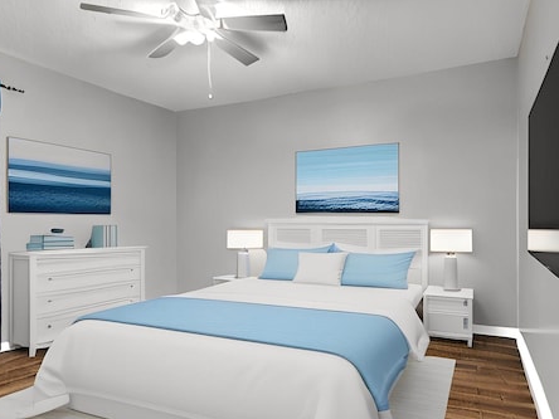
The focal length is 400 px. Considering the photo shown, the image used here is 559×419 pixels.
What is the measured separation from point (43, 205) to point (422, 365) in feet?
12.9

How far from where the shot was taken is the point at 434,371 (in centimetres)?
286

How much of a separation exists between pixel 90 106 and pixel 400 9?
355 centimetres

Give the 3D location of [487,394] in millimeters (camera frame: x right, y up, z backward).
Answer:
(1387, -1234, -2436)

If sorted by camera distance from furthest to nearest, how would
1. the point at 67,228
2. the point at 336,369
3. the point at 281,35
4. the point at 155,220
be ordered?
the point at 155,220 > the point at 67,228 > the point at 281,35 > the point at 336,369

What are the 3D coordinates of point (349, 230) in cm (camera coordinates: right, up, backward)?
(80, -24, -438)

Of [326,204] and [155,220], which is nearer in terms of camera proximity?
[326,204]

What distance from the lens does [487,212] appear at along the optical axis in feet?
12.2

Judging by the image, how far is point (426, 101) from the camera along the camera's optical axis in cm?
408

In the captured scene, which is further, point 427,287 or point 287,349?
point 427,287

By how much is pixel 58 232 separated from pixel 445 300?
3939mm

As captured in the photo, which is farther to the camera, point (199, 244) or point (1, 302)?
point (199, 244)

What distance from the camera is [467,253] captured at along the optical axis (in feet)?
12.5

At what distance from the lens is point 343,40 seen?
3.42 m

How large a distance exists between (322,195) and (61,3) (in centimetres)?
288

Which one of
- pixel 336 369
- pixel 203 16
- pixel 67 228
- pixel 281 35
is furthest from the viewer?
pixel 67 228

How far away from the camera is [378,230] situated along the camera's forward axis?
4.20 metres

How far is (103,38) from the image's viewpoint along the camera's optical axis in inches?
142

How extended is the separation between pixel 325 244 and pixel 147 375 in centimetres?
264

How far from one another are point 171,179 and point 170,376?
4.06 meters

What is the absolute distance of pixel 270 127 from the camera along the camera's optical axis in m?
5.08

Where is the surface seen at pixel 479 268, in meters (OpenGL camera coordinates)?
(2.01, -0.60, -3.74)

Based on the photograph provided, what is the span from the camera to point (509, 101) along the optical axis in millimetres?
3671
